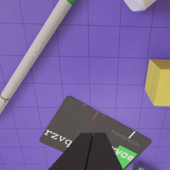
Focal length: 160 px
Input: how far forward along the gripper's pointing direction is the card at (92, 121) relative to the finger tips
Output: The card at (92, 121) lies ahead of the gripper tips, along the gripper axis, by 3.5 cm.
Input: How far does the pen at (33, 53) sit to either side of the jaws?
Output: The horizontal offset in the image from the tool tip to the pen at (33, 53) is 4.0 cm to the left.
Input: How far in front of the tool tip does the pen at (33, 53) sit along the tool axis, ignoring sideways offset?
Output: Along where the gripper points, the separation between its tips and the pen at (33, 53) is 3.3 cm.
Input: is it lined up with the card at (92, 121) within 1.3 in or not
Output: Yes
